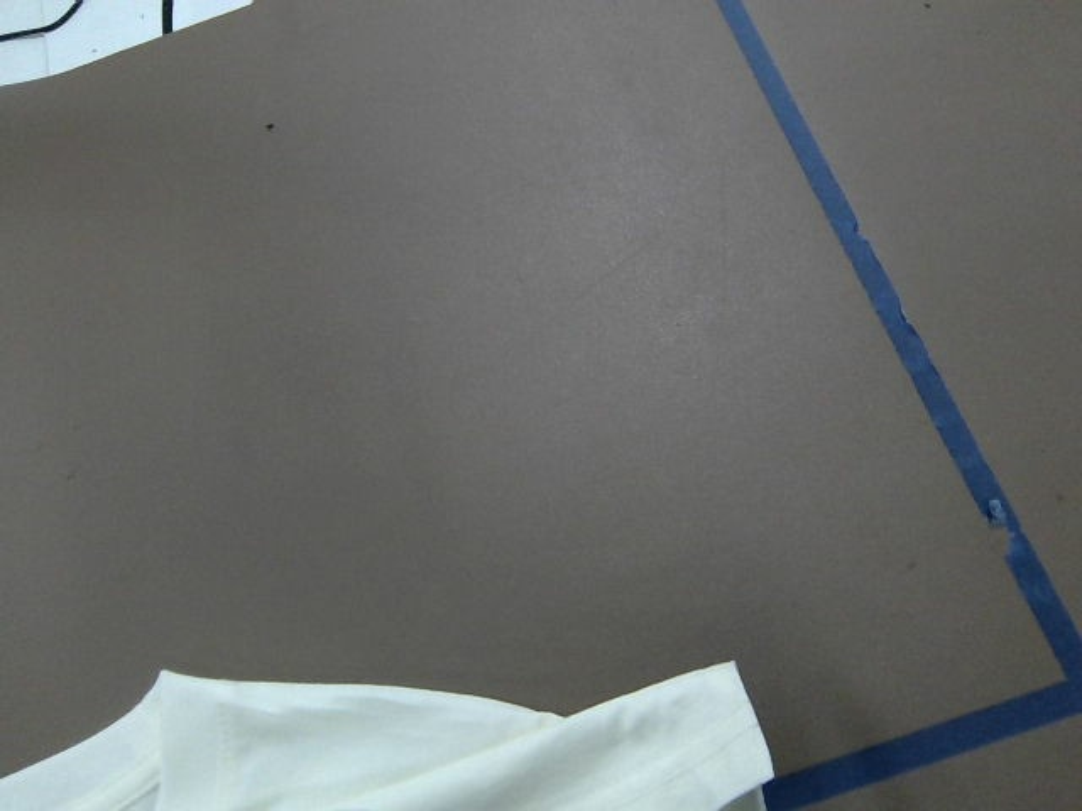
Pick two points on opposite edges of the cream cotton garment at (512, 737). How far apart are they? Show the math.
Real span: about 23.1 cm
Opposite edges: (92, 737), (761, 737)
Span in the image = 761 - 92 = 669 px
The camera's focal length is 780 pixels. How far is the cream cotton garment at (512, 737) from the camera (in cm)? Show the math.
Distance from the camera = focal length * real span / span in the image = 780 * 23.1 / 669 = 26.9 cm
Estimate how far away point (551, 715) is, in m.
0.260
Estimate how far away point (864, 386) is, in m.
0.283
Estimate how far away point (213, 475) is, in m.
0.308
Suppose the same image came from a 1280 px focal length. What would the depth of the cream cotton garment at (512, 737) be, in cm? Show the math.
Distance from the camera = focal length * real span / span in the image = 1280 * 23.1 / 669 = 44.2 cm
